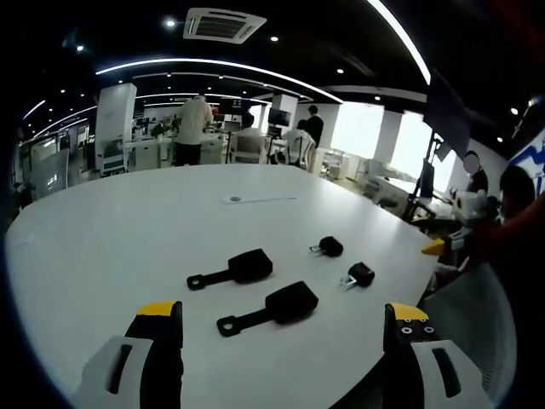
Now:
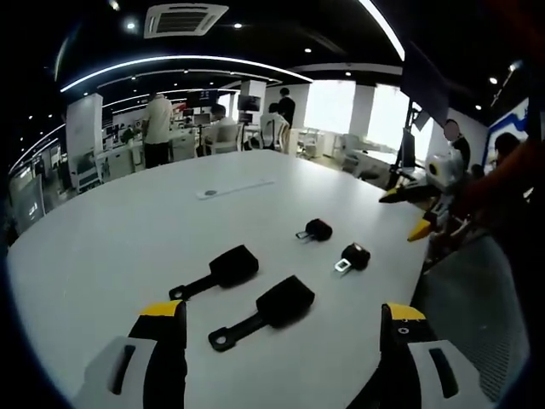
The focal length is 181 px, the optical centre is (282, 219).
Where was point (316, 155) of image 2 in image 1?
[339, 177]
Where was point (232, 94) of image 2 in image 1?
[264, 105]
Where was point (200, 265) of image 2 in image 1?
[218, 261]
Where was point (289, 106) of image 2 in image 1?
[317, 124]
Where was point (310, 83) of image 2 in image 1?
[340, 103]
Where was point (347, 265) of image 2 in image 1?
[353, 281]
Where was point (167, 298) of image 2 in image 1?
[184, 284]
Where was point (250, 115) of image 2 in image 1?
[279, 129]
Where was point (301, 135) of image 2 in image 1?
[326, 155]
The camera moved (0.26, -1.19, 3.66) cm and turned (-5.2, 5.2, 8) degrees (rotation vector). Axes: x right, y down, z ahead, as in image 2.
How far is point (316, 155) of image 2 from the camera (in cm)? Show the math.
Same point in image 1: (339, 177)
Lens distortion: small
Without the rotation = (339, 177) rotated by (5.2, -5.2, -8) degrees = (315, 154)
Disparity in x = 315 - 316 = -1 px, too small to triangulate
Estimated depth ≈ 433.6 cm
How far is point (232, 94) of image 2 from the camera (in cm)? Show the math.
Same point in image 1: (264, 105)
Lens distortion: too large to triangulate
Estimated depth ≈ 517.1 cm
